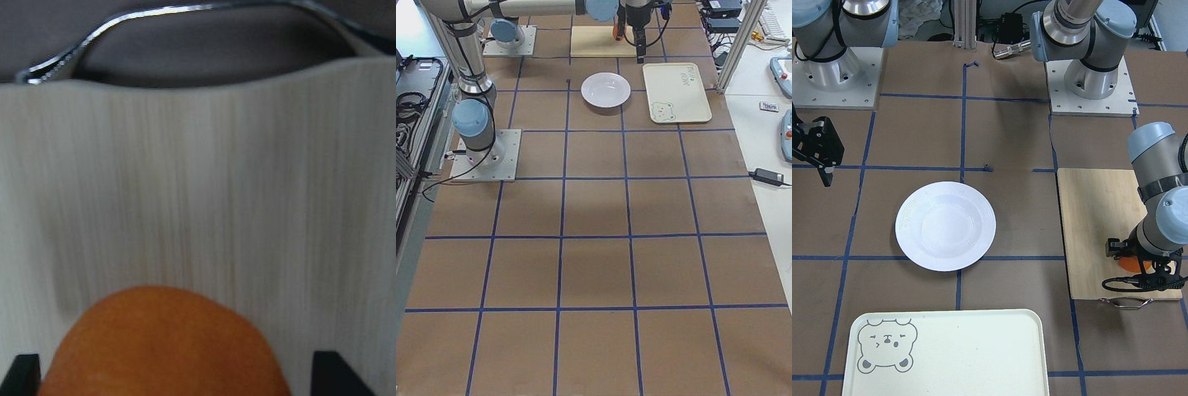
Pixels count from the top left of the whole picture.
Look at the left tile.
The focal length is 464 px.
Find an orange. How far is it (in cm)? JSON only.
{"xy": [162, 375], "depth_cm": 11.9}
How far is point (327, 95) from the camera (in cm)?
13.3
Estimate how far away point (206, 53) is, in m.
0.14
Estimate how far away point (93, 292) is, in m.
0.17
